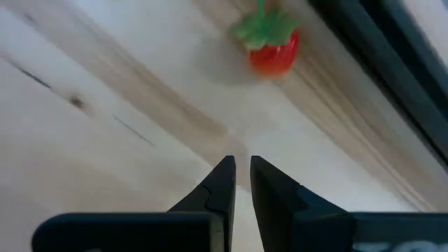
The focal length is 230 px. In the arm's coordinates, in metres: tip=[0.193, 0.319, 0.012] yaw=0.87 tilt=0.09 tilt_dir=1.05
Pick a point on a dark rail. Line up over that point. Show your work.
Dark rail: at (392, 78)
Where the gripper would land: (240, 148)
Gap right in the image: about 0.077 m
Gap up in the image: about 0.040 m
Image right, in the arm's axes = (cos(yaw), sin(yaw)) = (cos(0.87), sin(0.87)) = (0.645, 0.764)
Image up, in the arm's axes = (-sin(yaw), cos(yaw)) = (-0.764, 0.645)
Move = gap right * image right + gap up * image up = 0.077 * (0.645, 0.764) + 0.040 * (-0.764, 0.645) = (0.019, 0.085) m
Target = tip + move = (0.193, 0.319) + (0.019, 0.085) = (0.212, 0.404) m
Distance to move = sqrt(0.019^2 + 0.085^2) = 0.087 m
Lined up before moving (within 0.02 m)? 0.087 >= 0.02, so no
